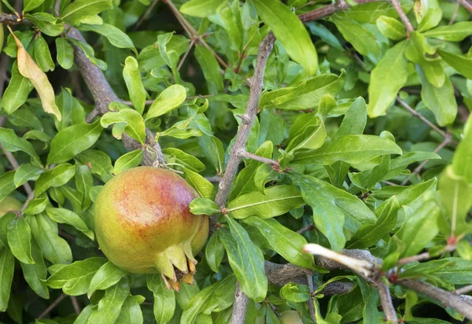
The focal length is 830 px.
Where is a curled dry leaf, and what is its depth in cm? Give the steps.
Pixel: (36, 79)
Endpoints: (9, 27), (60, 119)
Apparent span = sqrt((60 - 9)^2 + (119 - 27)^2) = 105 px
Actual span ≈ 7.7 cm
Distance = focal length * actual span / apparent span = 830 * 7.7 / 105 = 60.9 cm
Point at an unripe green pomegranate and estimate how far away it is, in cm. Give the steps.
Pixel: (149, 223)
Endpoints: (113, 178), (192, 281)
Apparent span = sqrt((192 - 113)^2 + (281 - 178)^2) = 130 px
Actual span ≈ 8.3 cm
Distance = focal length * actual span / apparent span = 830 * 8.3 / 130 = 53.0 cm
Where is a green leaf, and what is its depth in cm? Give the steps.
Pixel: (348, 150)
Endpoints: (293, 159), (396, 144)
Apparent span = sqrt((396 - 293)^2 + (159 - 144)^2) = 104 px
Actual span ≈ 6.6 cm
Distance = focal length * actual span / apparent span = 830 * 6.6 / 104 = 52.7 cm
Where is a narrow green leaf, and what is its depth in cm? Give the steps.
Pixel: (245, 260)
Endpoints: (227, 217), (261, 300)
Apparent span = sqrt((261 - 227)^2 + (300 - 217)^2) = 90 px
Actual span ≈ 5.9 cm
Distance = focal length * actual span / apparent span = 830 * 5.9 / 90 = 54.4 cm
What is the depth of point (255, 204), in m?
0.554
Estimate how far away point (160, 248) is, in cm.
53.0
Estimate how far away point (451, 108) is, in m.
0.505
